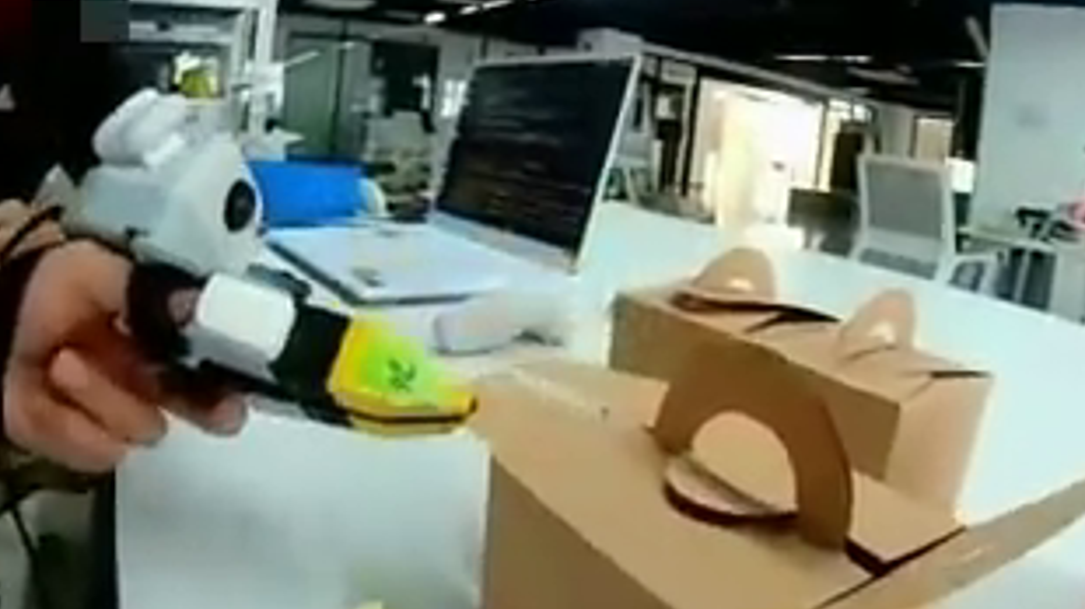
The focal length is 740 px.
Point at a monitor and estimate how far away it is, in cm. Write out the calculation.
Position in the image: (537, 131)
Endpoints: (504, 241), (559, 57)
Span in the image = √((559 − 504)² + (241 − 57)²) = 192 px
Actual span ≈ 23.2 cm
Depth = focal length × actual span / span in the image = 740 × 23.2 / 192 = 89.4 cm
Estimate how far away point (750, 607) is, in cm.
13.7
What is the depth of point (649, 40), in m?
5.449
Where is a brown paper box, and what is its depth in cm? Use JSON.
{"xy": [908, 404], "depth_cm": 27.3}
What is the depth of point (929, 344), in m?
0.714
